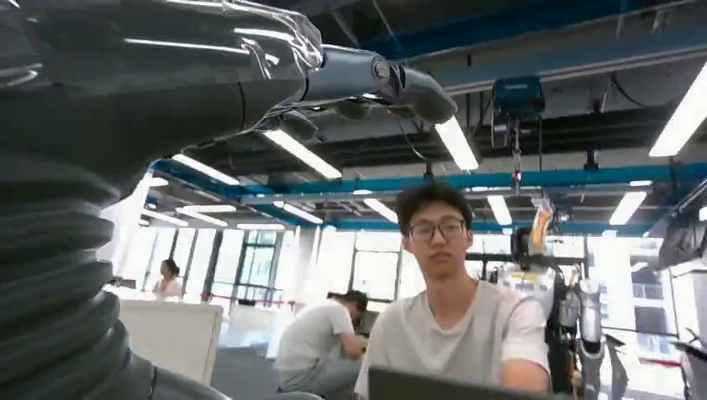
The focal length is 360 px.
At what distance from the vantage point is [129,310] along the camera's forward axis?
0.55 metres

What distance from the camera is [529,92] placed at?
5.911 feet

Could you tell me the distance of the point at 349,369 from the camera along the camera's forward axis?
2031 mm

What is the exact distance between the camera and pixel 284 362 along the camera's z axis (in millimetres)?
2046

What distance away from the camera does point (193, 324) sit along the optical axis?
24.99 inches

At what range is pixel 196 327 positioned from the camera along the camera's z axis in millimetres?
638

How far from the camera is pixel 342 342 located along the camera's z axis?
2.13 metres

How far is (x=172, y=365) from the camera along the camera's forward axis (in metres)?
0.59
